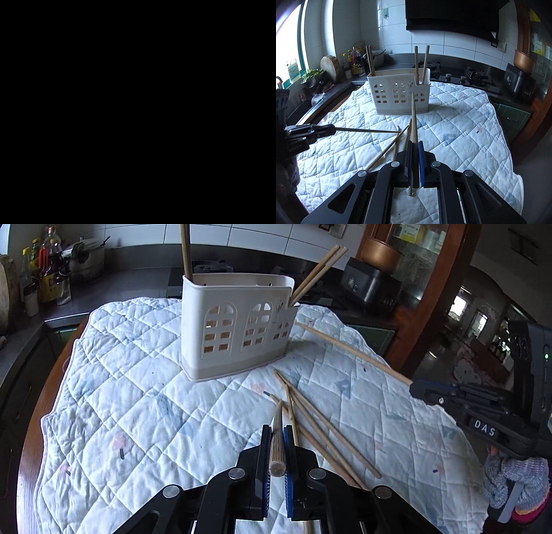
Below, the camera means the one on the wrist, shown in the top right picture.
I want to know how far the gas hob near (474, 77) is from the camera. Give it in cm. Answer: 70.4
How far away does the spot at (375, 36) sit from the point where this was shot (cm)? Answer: 92.0
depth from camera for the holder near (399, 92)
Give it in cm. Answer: 31.8
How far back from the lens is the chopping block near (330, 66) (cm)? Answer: 63.1
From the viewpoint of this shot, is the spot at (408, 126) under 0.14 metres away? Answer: Nope.
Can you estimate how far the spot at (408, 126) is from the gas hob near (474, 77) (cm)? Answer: 71.3
